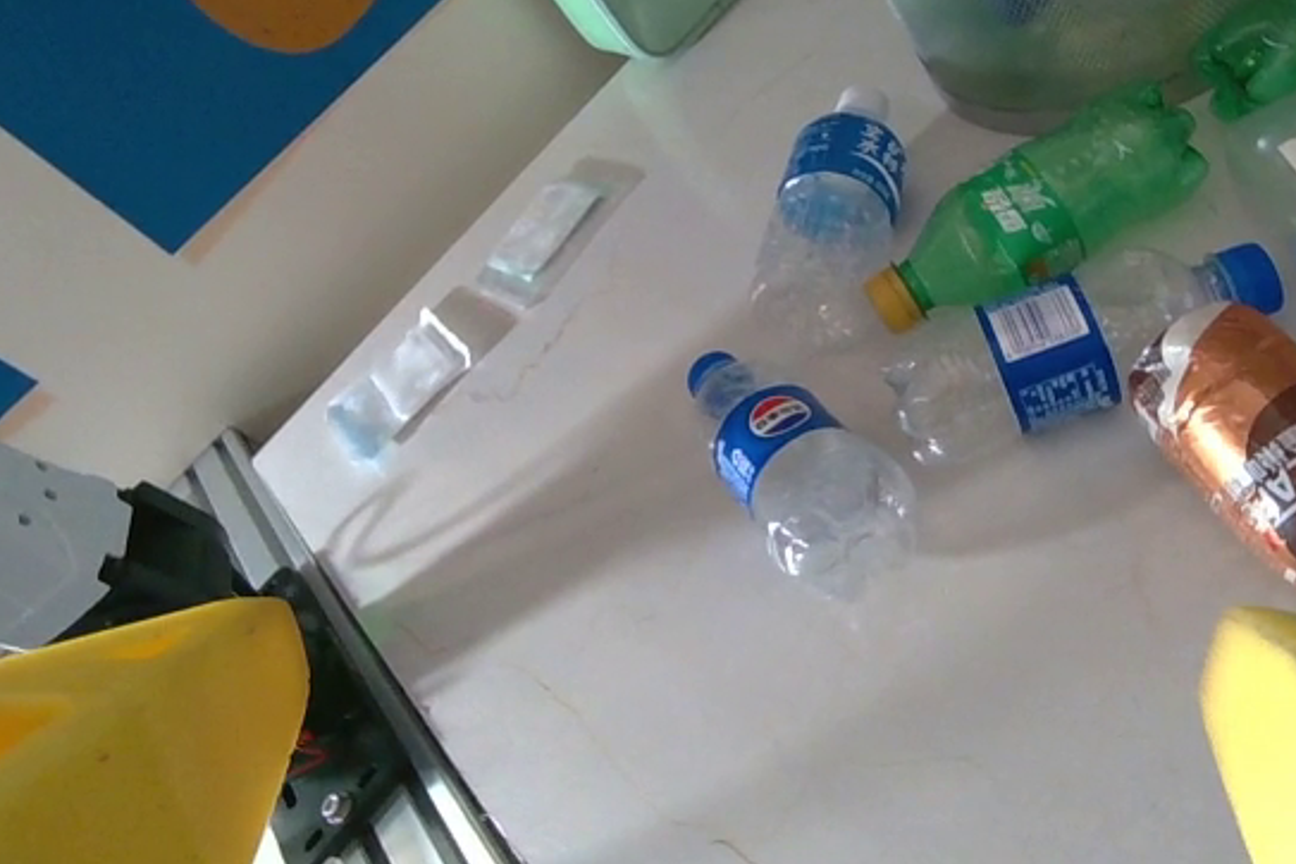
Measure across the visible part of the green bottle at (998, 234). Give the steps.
Physical span ≈ 16.3 cm
Edge pixels: (875, 310), (1191, 117)
Apparent span = √((1191 − 875)² + (310 − 117)²) = 370 px
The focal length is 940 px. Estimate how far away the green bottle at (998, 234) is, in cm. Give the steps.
Depth = focal length × physical span / apparent span = 940 × 16.3 / 370 = 41.4 cm
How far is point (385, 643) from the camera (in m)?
0.51
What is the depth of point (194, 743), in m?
0.08
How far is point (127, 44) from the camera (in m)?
0.63
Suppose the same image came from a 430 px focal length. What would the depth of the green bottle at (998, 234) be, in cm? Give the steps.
Depth = focal length × physical span / apparent span = 430 × 16.3 / 370 = 18.9 cm
